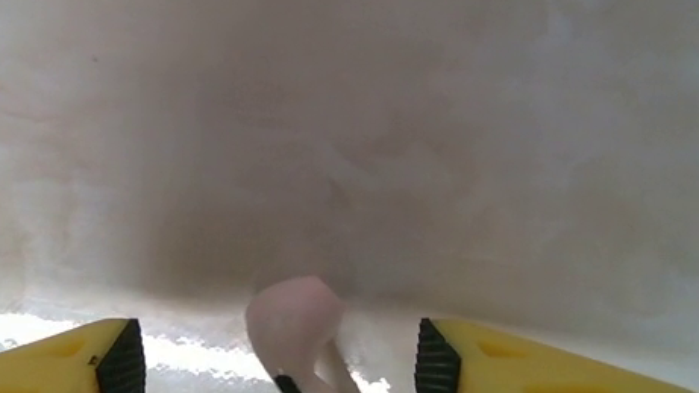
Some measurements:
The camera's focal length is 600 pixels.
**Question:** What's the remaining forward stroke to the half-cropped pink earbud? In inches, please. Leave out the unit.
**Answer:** 0.4

